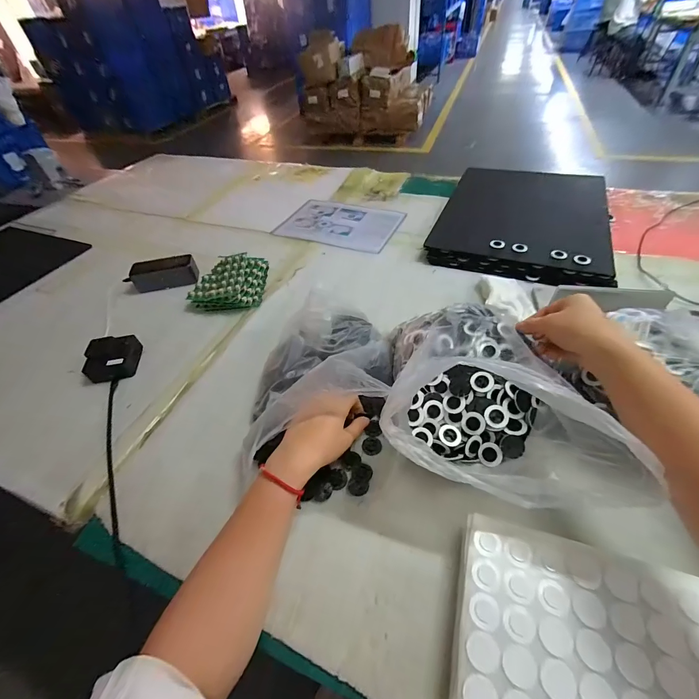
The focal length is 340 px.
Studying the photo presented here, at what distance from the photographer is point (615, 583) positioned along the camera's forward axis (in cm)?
31.0

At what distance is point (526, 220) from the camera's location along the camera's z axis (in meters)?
0.735

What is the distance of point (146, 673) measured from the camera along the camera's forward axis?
27.3cm

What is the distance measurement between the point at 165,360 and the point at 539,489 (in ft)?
1.953

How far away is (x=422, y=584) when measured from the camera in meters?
0.356

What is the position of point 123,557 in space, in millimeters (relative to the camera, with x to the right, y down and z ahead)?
(-268, 247, 397)

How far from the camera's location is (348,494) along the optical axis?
1.390 ft

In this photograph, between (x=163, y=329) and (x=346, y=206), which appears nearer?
(x=163, y=329)

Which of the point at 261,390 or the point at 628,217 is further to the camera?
the point at 628,217

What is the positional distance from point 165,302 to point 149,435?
33.1cm

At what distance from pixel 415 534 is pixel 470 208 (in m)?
0.709

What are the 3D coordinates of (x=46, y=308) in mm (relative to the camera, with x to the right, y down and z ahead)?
(-667, -89, 739)

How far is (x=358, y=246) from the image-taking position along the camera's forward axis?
2.621 feet

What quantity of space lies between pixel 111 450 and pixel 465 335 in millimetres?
520

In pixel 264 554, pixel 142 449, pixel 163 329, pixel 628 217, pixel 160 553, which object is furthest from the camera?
pixel 628 217

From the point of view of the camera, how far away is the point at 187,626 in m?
0.307

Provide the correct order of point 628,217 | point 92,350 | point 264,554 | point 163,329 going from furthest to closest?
point 628,217 > point 163,329 > point 92,350 > point 264,554

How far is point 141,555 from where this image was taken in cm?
39.9

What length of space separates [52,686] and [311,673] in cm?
25.5

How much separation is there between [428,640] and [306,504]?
18.2cm

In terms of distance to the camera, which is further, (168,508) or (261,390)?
(261,390)

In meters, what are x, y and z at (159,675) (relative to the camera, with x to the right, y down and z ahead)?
(-0.157, 0.269, 0.276)

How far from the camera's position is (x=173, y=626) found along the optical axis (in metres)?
0.307
